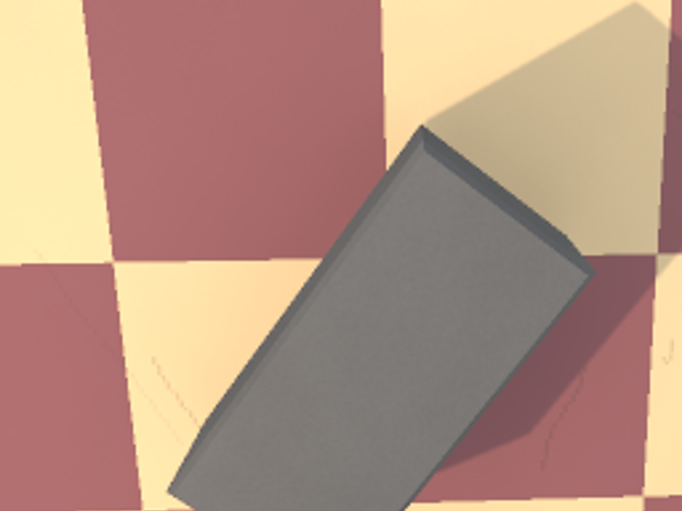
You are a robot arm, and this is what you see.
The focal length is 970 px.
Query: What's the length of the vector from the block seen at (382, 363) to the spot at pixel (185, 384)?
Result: 5.5 cm
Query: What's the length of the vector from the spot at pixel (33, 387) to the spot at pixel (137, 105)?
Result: 5.9 cm
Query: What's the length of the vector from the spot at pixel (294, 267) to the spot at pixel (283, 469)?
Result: 4.4 cm
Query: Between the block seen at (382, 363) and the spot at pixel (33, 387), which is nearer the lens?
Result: the block seen at (382, 363)
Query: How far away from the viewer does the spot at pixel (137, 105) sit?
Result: 18.6 cm
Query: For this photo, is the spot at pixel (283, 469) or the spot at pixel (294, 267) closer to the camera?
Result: the spot at pixel (283, 469)
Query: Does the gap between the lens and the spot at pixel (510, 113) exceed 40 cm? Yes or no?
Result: no
